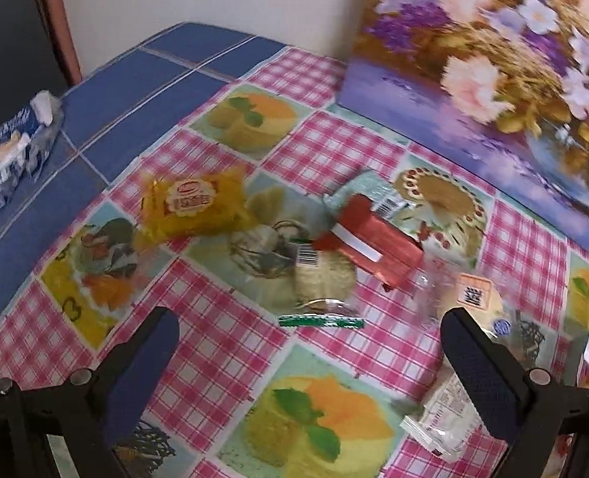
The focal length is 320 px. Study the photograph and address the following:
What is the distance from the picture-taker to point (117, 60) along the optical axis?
45.5 cm

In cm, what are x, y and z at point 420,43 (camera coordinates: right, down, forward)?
(13.6, -21.1, 27.4)

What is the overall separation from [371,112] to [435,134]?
0.084 meters

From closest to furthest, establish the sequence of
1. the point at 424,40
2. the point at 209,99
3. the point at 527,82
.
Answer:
the point at 527,82, the point at 424,40, the point at 209,99

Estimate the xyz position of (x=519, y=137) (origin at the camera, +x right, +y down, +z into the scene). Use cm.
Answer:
(24.6, -10.8, 26.8)

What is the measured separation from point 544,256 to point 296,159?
304 mm

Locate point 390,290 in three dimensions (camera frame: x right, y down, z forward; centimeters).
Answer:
(8.1, 4.5, 25.9)

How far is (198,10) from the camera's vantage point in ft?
1.657

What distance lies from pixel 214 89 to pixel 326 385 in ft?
1.269

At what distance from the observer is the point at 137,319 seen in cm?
23.9

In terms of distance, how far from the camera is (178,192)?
0.803 feet

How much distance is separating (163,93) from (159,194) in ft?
0.790

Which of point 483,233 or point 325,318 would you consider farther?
point 483,233

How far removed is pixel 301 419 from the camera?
8.13 inches

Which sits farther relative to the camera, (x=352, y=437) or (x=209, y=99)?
(x=209, y=99)

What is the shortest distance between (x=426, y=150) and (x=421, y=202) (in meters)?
0.086

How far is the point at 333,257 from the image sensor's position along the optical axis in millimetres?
252

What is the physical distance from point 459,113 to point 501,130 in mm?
53

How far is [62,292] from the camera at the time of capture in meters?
0.244

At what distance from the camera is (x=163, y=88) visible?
399 mm

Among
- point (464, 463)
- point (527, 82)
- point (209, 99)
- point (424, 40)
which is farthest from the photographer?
point (209, 99)

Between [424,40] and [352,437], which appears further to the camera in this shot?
[424,40]

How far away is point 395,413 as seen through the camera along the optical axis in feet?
0.681
